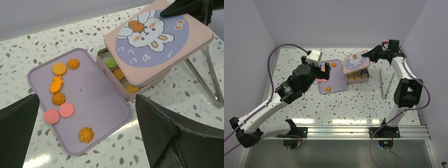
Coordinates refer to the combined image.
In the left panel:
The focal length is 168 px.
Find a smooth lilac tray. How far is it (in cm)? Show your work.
Pixel: (97, 98)
Edges: (53, 58), (104, 138)
Size in the image = √((104 - 53)² + (138 - 58)²) = 95 px
Physical size ≈ 30.8 cm
Distance = focal length · physical size / size in the image = 168 · 30.8 / 95 = 54.5 cm
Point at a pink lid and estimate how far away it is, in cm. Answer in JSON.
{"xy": [157, 43], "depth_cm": 35.2}
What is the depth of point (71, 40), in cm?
63.7
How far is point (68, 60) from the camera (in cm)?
58.5
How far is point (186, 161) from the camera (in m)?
0.068
